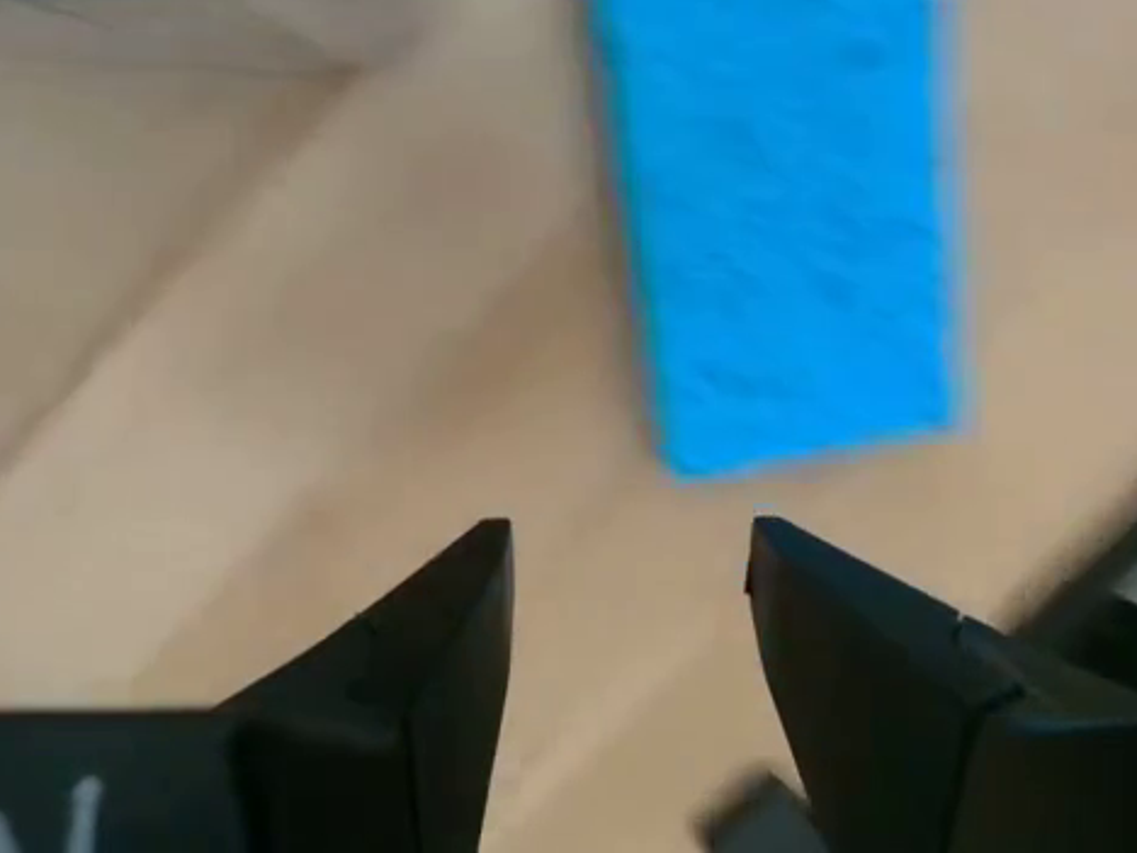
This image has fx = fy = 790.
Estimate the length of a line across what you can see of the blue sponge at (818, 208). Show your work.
Physical size ≈ 6.5 cm
Edge pixels: (628, 230), (951, 194)
Size in the image = √((951 − 628)² + (230 − 194)²) = 325 px
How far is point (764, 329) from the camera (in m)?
0.16
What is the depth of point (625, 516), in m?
0.18
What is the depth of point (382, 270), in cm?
15.7
